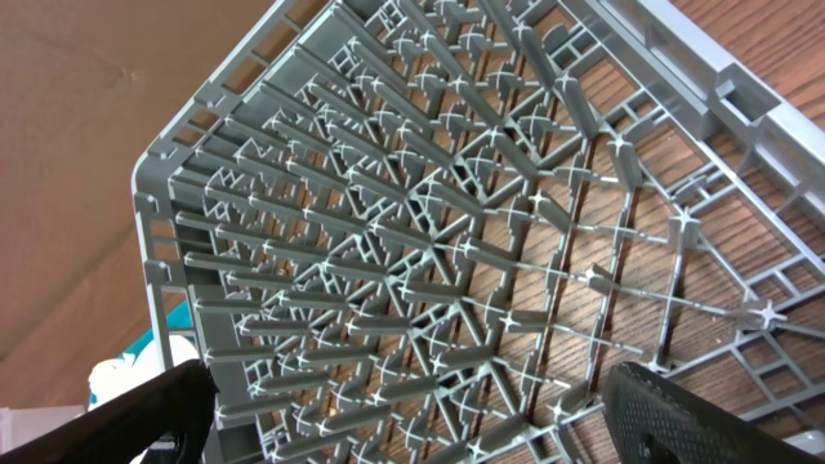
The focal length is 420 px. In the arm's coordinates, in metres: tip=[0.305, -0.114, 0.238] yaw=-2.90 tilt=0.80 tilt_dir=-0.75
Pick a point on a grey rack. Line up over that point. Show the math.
Grey rack: at (299, 187)
Going straight down, the gripper lands at: (574, 343)
Gap right in the picture ≈ -0.278 m
Gap up in the picture ≈ 0.160 m
Picture right, in the arm's axes = (cos(yaw), sin(yaw)) = (cos(-2.90), sin(-2.90)) = (-0.971, -0.239)
Picture up, in the arm's axes = (-sin(yaw), cos(yaw)) = (0.239, -0.971)
Move = gap right × picture right + gap up × picture up = -0.278 × (-0.971, -0.239) + 0.160 × (0.239, -0.971) = (0.308, -0.089) m
New position = tip + move = (0.305, -0.114) + (0.308, -0.089) = (0.613, -0.203) m
Length of the move = √(0.308² + (-0.089)²) = 0.321 m
Lined up already (within 0.02 m)? 0.321 ≥ 0.02, so no
